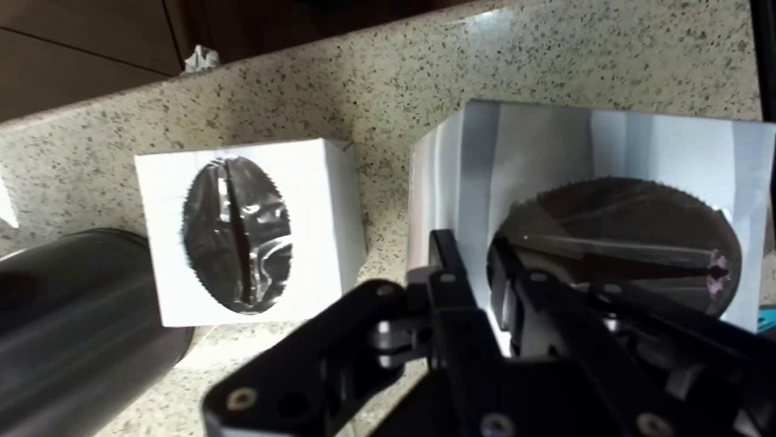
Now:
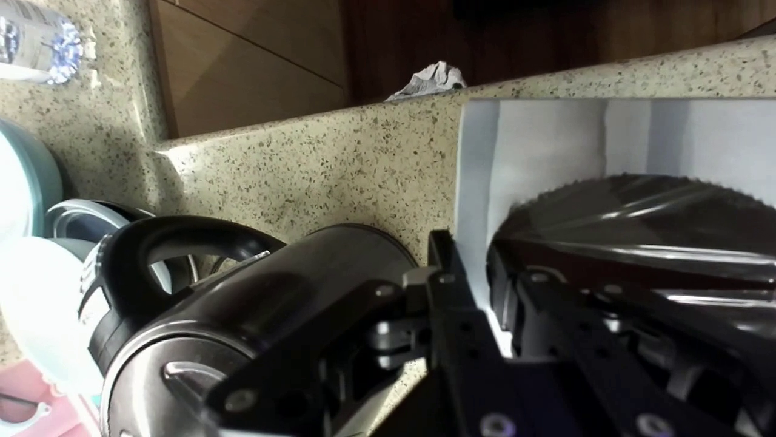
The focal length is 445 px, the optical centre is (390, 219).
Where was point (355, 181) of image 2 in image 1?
[94, 181]
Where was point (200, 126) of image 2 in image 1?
out of view
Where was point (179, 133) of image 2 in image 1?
out of view
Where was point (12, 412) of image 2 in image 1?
out of view
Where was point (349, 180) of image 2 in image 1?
[87, 181]
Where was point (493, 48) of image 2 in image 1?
[340, 30]
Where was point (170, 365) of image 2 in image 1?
out of view
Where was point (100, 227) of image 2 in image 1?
out of view
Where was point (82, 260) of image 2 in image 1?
out of view
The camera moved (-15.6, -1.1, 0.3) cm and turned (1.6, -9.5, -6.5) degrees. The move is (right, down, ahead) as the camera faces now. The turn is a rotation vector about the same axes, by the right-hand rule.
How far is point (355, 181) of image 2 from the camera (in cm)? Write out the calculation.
In image 1: (94, 181)
Lens distortion: small
Corrected for the turn = (94, 181) rotated by (-1.6, 9.5, 6.5) degrees = (196, 170)
Disparity in x = 196 − 355 = -159 px
Pixels from centre = 196 − 390 = -194 px
Depth = (focal length × move right − pixels from centre × move ahead) ÷ disparity = (445 × (-15.6) − (-194) × 0.3) ÷ (-159) = (-6942 − (-58.2)) ÷ (-159) = -6883.8 ÷ (-159) = 43.3 cm
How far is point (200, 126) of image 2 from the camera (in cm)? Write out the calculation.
In image 1: out of view, so can't triangulate
Depth by eye ≈ 58.9 cm
